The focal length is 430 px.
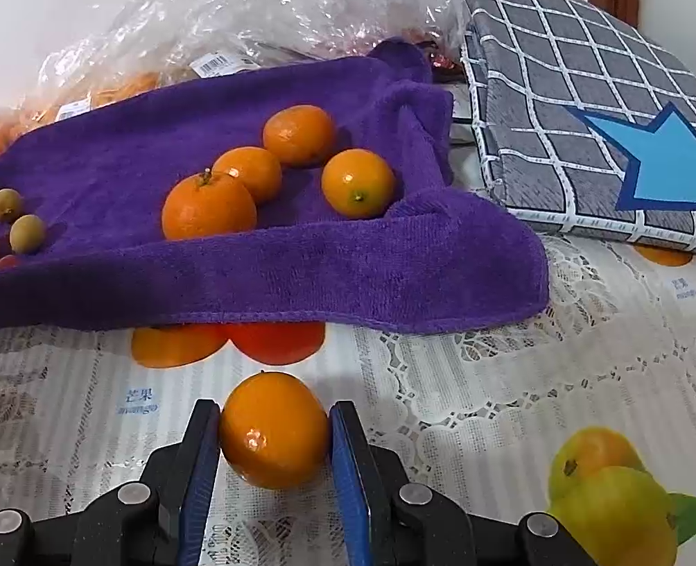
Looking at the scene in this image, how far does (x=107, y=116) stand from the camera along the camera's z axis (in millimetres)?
296

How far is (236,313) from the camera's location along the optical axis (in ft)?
0.53

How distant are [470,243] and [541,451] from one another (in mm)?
72

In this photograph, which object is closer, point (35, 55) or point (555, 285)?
point (555, 285)

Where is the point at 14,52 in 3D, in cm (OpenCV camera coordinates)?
(-38.4, -29.2, 34.2)

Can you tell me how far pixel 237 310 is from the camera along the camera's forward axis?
6.38 inches

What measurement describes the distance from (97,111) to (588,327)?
1.228 feet

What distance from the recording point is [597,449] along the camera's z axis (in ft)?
0.39

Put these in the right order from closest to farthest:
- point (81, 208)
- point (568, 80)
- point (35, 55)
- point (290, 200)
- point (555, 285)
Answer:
1. point (555, 285)
2. point (290, 200)
3. point (81, 208)
4. point (568, 80)
5. point (35, 55)

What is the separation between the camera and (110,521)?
60 mm

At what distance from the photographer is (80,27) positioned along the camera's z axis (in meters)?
0.33

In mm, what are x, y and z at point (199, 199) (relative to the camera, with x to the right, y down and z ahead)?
(-61, -36, 169)

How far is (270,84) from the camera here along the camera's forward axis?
295 mm

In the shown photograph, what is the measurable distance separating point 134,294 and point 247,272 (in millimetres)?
50

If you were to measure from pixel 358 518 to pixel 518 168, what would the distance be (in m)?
0.17

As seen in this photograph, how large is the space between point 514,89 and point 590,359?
7.39 inches

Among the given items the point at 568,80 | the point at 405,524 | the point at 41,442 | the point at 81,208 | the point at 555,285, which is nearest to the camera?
the point at 405,524

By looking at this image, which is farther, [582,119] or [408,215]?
[582,119]

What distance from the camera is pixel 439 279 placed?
14.3cm

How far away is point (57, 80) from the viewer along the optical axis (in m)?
0.34

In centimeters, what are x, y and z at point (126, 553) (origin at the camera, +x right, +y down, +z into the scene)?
(-3.5, 4.6, 5.4)

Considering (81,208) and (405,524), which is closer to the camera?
(405,524)

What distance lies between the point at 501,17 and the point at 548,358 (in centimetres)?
28.2
